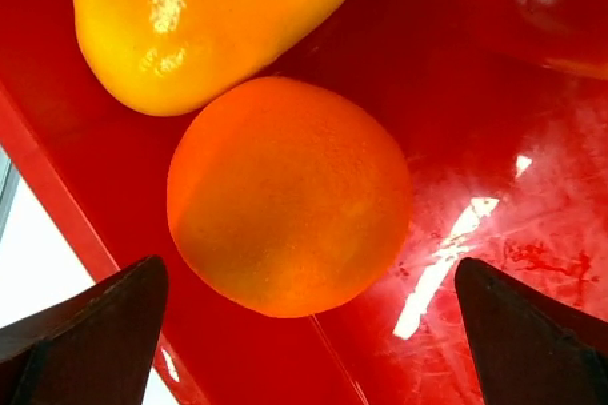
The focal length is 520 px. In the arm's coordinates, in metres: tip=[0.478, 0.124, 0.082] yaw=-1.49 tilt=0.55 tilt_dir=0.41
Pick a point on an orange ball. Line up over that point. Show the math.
Orange ball: pixel (288, 187)
Going straight down, the gripper lands at: (315, 273)
Error right in the image: about -0.006 m
Error up in the image: about 0.028 m
Image right, in the arm's axes = (cos(yaw), sin(yaw)) = (cos(-1.49), sin(-1.49)) = (0.081, -0.997)
Image up, in the arm's axes = (-sin(yaw), cos(yaw)) = (0.997, 0.081)
Move = error right * image right + error up * image up = -0.006 * (0.081, -0.997) + 0.028 * (0.997, 0.081) = (0.027, 0.008) m
Goal = tip + move = (0.478, 0.124) + (0.027, 0.008) = (0.505, 0.132) m
Distance to move = sqrt(0.027^2 + 0.008^2) = 0.028 m
Lined up before moving (within 0.02 m)? 0.028 >= 0.02, so no
